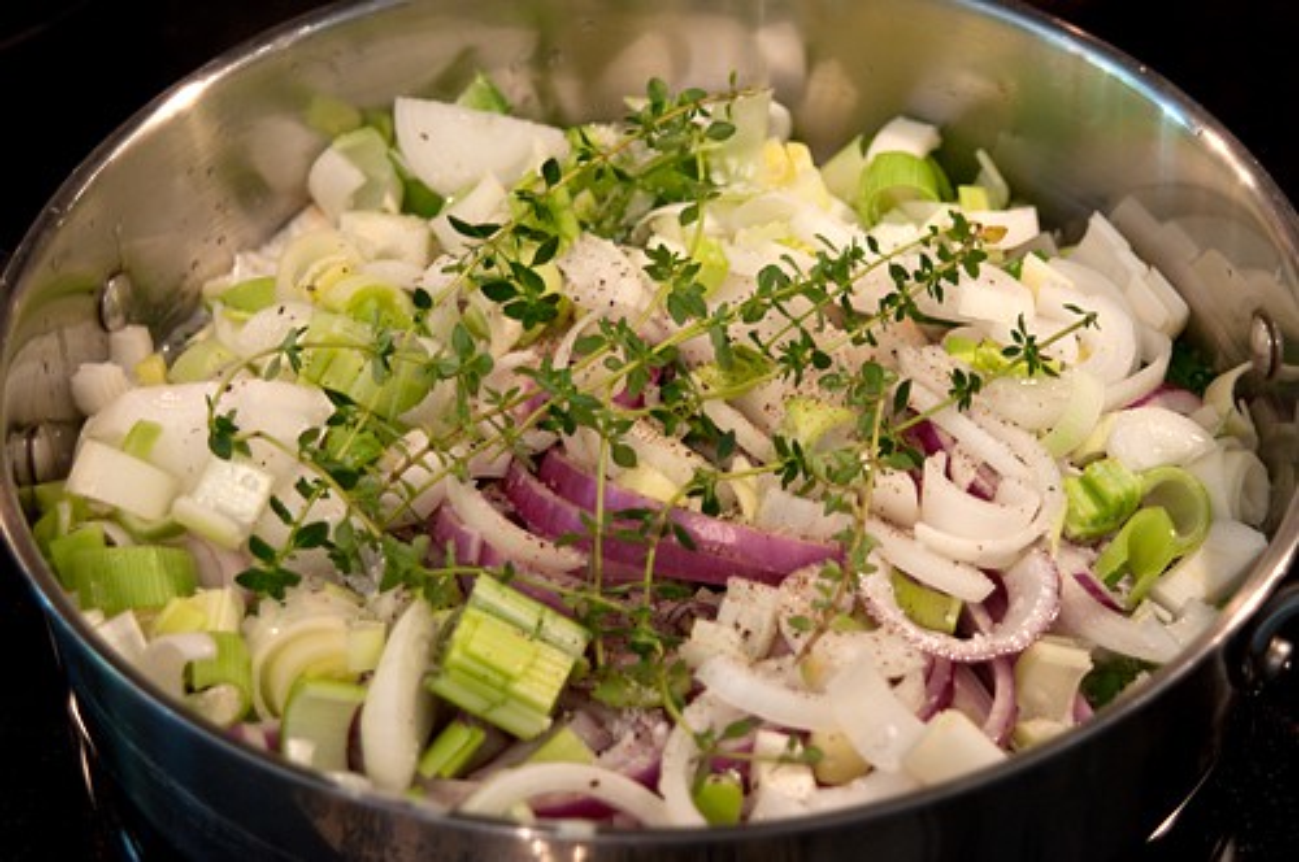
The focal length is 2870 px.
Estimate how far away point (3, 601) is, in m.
0.66
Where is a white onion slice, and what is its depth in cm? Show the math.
Pixel: (567, 785)
Edge pixels: (461, 803), (661, 798)
Apparent size = √((661 - 461)² + (803 - 798)²) = 200 px
Actual size ≈ 3.5 cm
Depth = focal length · actual size / apparent size = 2870 · 3.5 / 200 = 50.2 cm
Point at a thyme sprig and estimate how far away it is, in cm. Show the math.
Pixel: (622, 369)
Edge pixels: (224, 455), (1082, 315)
Apparent size = √((1082 - 224)² + (455 - 315)²) = 869 px
Actual size ≈ 17.5 cm
Depth = focal length · actual size / apparent size = 2870 · 17.5 / 869 = 57.8 cm
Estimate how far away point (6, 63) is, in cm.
70.1
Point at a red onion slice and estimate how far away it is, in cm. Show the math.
Pixel: (702, 530)
Edge pixels: (515, 479), (835, 556)
Apparent size = √((835 - 515)² + (556 - 479)²) = 329 px
Actual size ≈ 6.4 cm
Depth = focal length · actual size / apparent size = 2870 · 6.4 / 329 = 55.8 cm
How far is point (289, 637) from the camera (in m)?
0.55
